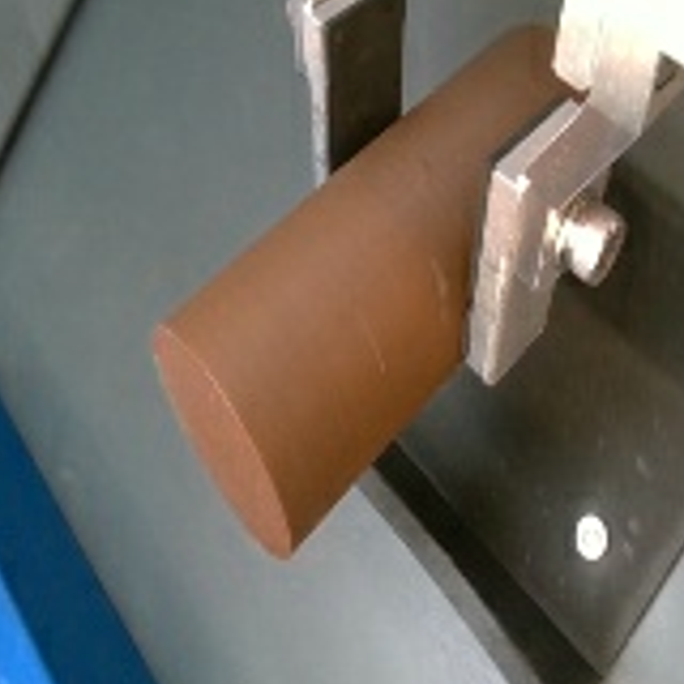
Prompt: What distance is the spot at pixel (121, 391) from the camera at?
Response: 333mm.

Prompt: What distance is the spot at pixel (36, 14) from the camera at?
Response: 386mm.

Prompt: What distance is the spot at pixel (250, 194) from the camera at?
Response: 315mm.

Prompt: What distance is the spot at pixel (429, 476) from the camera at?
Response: 243mm.

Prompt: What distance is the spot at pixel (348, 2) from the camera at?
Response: 143mm.

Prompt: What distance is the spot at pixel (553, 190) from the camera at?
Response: 116mm.

